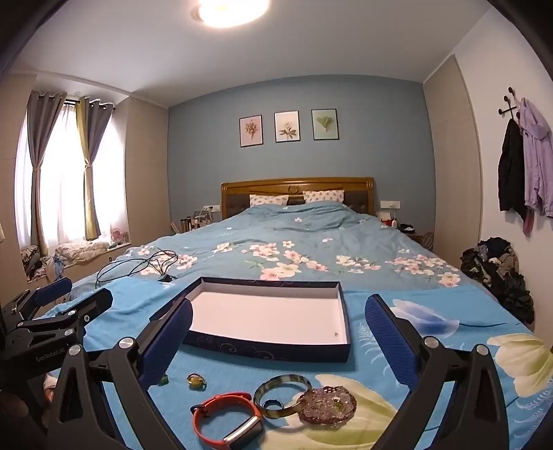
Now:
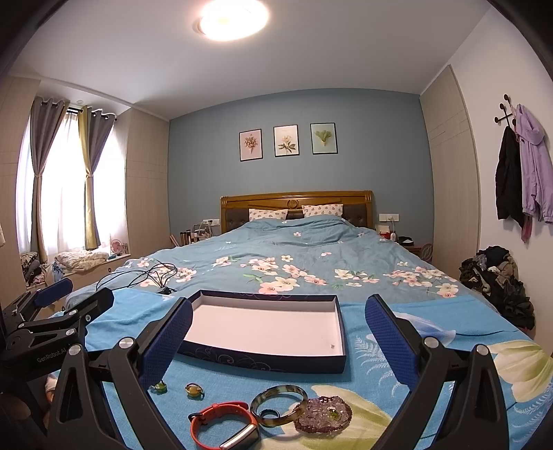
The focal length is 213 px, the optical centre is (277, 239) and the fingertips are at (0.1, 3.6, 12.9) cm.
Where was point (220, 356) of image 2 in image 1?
[222, 345]
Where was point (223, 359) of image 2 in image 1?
[225, 348]
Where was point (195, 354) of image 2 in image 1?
[196, 344]
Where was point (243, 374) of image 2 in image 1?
[246, 363]
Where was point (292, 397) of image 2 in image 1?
[296, 387]
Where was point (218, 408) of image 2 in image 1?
[221, 399]
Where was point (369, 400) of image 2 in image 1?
[373, 390]
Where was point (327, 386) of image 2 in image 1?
[331, 375]
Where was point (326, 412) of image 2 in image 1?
[331, 403]
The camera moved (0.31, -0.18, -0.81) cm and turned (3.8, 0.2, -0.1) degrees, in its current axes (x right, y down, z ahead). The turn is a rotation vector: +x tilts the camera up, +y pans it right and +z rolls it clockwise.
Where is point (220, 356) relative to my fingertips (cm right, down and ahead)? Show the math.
In image 1: (222, 345)
Lens distortion: too large to triangulate
Depth ≈ 25.1 cm
Right of the camera ≈ -7.8 cm
Down from the camera ≈ 15.9 cm
From the fingertips = (right, down, depth) - fingertips = (-7.8, 15.9, 25.1) - (0.1, 3.6, 12.9) = (-7.9, 12.3, 12.2) cm
Would the fingertips close on that exact spot? no
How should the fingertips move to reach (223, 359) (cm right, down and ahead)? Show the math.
In image 1: (225, 348)
Lens distortion: too large to triangulate
Depth ≈ 25.1 cm
Right of the camera ≈ -7.5 cm
Down from the camera ≈ 16.3 cm
From the fingertips = (right, down, depth) - fingertips = (-7.5, 16.3, 25.1) - (0.1, 3.6, 12.9) = (-7.6, 12.7, 12.2) cm
Would the fingertips close on that exact spot? no
